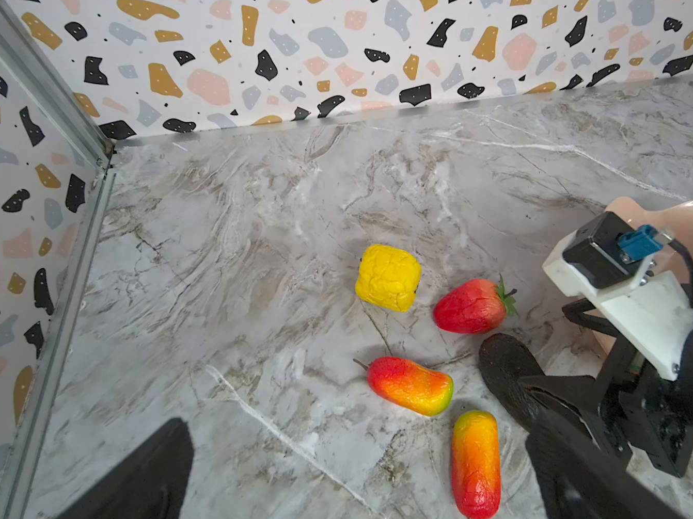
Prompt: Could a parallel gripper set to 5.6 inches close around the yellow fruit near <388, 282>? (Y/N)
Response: Y

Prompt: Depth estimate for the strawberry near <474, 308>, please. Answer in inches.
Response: Estimated at 14.1 inches.

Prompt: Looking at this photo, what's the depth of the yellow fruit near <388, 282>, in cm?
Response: That's 35.7 centimetres.

